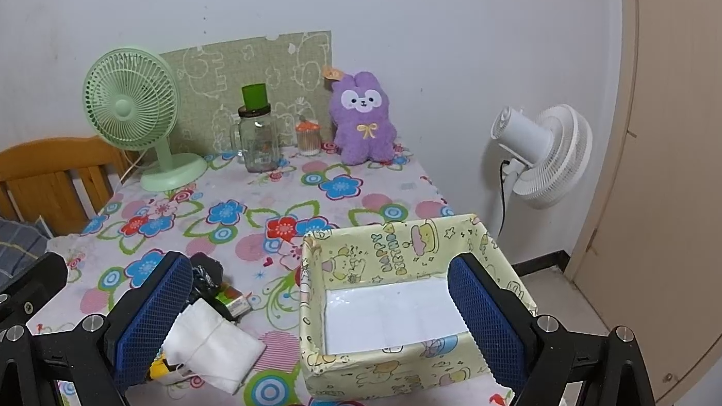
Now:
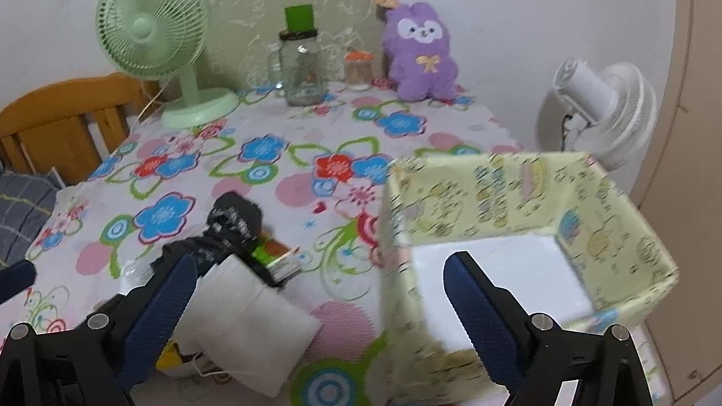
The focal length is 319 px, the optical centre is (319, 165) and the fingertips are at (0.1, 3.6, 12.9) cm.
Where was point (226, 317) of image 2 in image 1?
[197, 340]
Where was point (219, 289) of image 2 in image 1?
[192, 321]
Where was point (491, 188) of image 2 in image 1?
[387, 248]
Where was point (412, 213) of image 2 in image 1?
[327, 267]
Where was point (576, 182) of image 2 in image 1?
[466, 237]
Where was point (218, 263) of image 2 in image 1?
[191, 304]
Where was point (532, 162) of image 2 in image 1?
[421, 226]
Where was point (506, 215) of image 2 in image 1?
[405, 266]
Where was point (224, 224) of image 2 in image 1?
[194, 277]
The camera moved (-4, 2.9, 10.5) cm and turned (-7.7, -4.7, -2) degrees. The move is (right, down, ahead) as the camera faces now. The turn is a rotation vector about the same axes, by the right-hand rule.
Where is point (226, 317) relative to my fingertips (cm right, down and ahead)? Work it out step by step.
Match in image 1: (197, 340)
Lens distortion: too large to triangulate
Depth by eye ≈ 18.7 cm
Right of the camera ≈ -6.1 cm
Down from the camera ≈ 10.0 cm
Offset = (right, down, depth) - fingertips = (-6.1, 10.0, 18.7) - (0.1, 3.6, 12.9) = (-6.2, 6.4, 5.8) cm
Between the fingers? no
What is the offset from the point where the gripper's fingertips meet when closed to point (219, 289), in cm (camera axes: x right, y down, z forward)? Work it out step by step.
Match in image 1: (192, 321)
Lens distortion: too large to triangulate
Depth by eye ≈ 20.1 cm
Right of the camera ≈ -6.9 cm
Down from the camera ≈ 8.5 cm
Offset = (right, down, depth) - fingertips = (-6.9, 8.5, 20.1) - (0.1, 3.6, 12.9) = (-7.0, 4.9, 7.2) cm
Between the fingers? no
